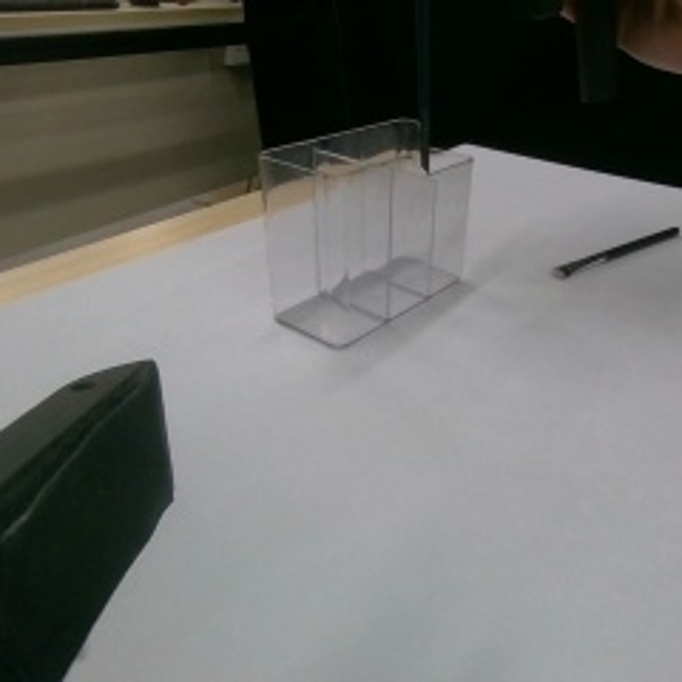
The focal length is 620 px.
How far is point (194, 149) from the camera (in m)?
1.728
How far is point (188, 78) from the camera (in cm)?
163.8
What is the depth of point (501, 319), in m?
0.385
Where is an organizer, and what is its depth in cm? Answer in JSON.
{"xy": [367, 237], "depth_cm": 32.9}
